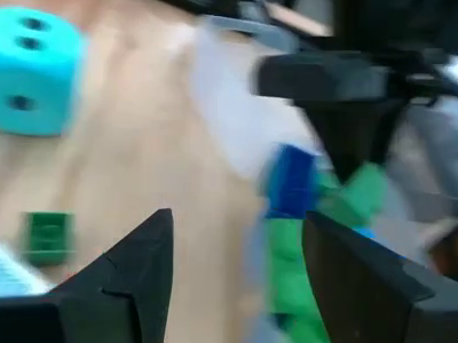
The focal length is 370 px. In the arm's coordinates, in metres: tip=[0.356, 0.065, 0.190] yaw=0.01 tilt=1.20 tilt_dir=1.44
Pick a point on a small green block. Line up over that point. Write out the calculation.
Small green block: at (48, 224)
Where the gripper would land: below the picture
Offset right in the picture ≈ -0.074 m
Offset up in the picture ≈ 0.095 m
Picture right, in the arm's axes = (cos(yaw), sin(yaw)) = (cos(0.01), sin(0.01)) = (1.000, 0.010)
Picture up, in the arm's axes = (-sin(yaw), cos(yaw)) = (-0.010, 1.000)
Move = offset right × picture right + offset up × picture up = -0.074 × (1.000, 0.010) + 0.095 × (-0.010, 1.000) = (-0.075, 0.094) m
New position = tip + move = (0.356, 0.065) + (-0.075, 0.094) = (0.281, 0.159) m
Length of the move = √((-0.075)² + 0.094²) = 0.120 m
Already lined up (within 0.02 m)? 0.120 ≥ 0.02, so no
